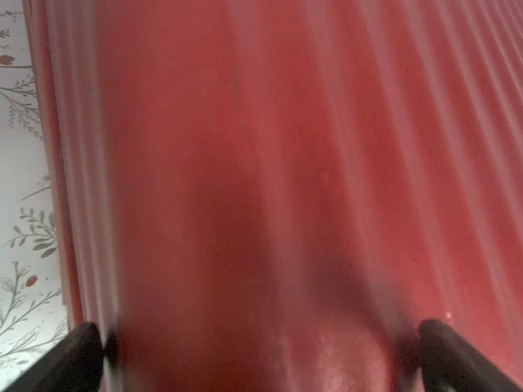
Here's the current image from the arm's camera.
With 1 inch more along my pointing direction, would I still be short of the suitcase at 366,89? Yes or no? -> Yes
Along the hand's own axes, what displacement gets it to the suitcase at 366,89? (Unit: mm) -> Right 34 millimetres; up 54 millimetres; forward 51 millimetres
